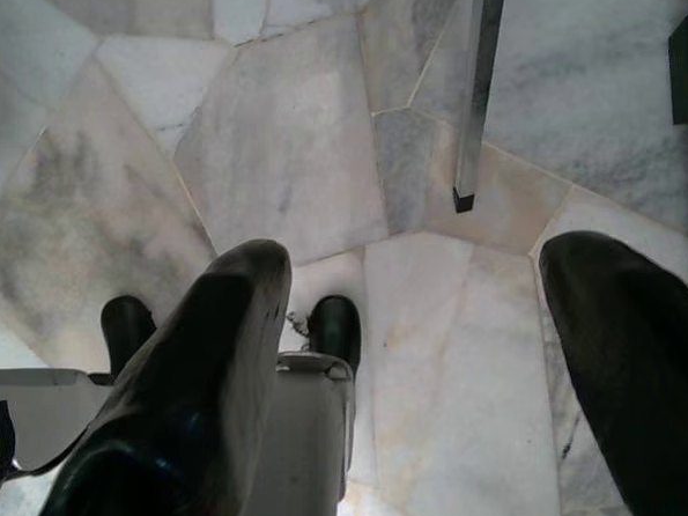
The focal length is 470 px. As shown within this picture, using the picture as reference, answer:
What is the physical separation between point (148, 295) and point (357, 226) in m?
0.32

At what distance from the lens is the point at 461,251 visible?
0.66 metres

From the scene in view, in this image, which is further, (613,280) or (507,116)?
(507,116)

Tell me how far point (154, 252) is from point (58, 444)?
31.8cm

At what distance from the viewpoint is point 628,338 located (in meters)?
0.07

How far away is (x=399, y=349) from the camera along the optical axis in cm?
67.0

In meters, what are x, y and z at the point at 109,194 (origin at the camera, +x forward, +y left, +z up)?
(0.664, 0.331, 0.089)

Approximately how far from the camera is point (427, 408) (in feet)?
2.22

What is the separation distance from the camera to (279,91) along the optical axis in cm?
64.5

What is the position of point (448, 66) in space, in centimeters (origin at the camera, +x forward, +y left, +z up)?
(63.3, -14.2, 26.2)

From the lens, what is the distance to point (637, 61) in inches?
24.85

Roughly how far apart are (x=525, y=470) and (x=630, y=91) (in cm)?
55.5

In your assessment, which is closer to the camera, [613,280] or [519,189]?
[613,280]

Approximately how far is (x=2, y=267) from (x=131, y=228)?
196 mm

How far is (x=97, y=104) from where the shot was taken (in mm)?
655

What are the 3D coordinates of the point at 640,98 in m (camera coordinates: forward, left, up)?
(0.636, -0.410, 0.220)

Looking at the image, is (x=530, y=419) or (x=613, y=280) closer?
(x=613, y=280)

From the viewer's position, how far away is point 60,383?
403mm

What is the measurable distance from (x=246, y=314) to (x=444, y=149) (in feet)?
2.01

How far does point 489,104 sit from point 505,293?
26.2 cm

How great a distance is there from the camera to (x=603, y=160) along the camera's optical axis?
64.3 centimetres
